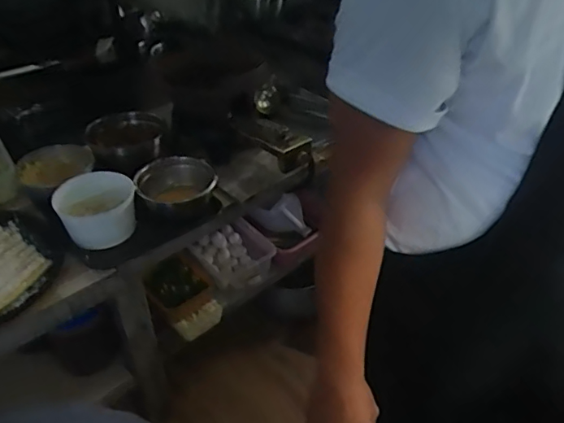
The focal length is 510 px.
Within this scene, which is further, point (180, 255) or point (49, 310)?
point (180, 255)

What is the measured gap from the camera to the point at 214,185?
47.62 inches

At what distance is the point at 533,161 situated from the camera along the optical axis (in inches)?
20.43

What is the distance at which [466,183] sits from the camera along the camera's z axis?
0.554m

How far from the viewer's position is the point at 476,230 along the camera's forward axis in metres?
0.572

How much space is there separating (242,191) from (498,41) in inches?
36.94

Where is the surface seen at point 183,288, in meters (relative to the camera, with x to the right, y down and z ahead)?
(-0.285, 0.222, 1.481)

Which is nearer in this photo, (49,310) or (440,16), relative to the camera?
(440,16)

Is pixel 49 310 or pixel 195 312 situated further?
pixel 195 312

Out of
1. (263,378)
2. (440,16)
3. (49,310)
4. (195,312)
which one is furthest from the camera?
(263,378)

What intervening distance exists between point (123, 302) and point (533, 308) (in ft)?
2.685

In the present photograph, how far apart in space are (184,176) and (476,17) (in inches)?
35.18

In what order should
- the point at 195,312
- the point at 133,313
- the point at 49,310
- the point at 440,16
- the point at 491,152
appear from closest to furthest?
1. the point at 440,16
2. the point at 491,152
3. the point at 49,310
4. the point at 133,313
5. the point at 195,312

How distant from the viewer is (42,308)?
1.017m

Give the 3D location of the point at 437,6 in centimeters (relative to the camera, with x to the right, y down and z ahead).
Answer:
(14.3, -18.9, 47.2)

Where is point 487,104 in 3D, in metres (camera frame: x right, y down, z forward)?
(0.202, -0.105, 0.506)

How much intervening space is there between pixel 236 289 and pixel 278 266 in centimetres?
14.5

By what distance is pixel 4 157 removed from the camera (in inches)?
53.61

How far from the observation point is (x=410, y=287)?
0.625 metres

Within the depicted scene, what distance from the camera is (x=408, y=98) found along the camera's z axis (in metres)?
0.522

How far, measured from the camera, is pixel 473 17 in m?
0.470

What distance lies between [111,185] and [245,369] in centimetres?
87.5

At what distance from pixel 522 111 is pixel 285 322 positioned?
141.0 centimetres
